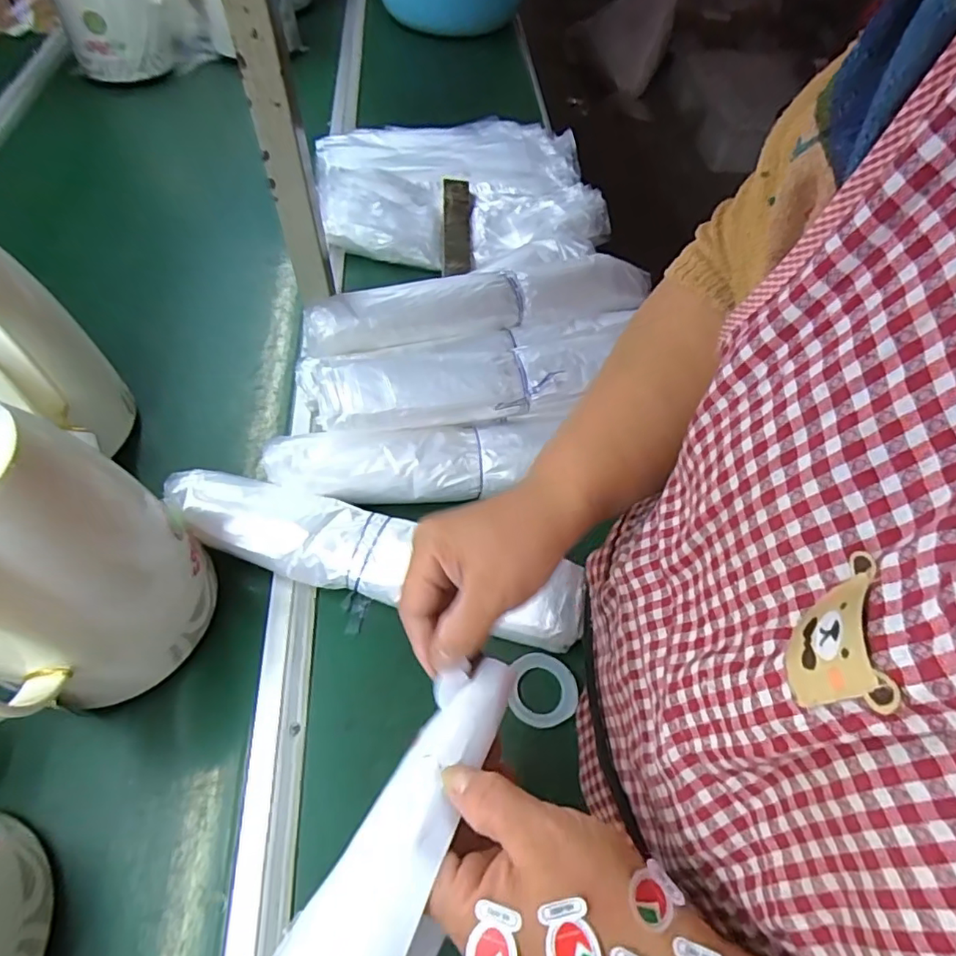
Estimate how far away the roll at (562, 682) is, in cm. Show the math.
Endpoints: (543, 653), (543, 730)
Real span: about 6.4 cm
Span in pixels = 730 - 653 = 77 px
Focal length: about 560 px
Depth = focal length * real span / span in pixels = 560 * 6.4 / 77 = 46.5 cm
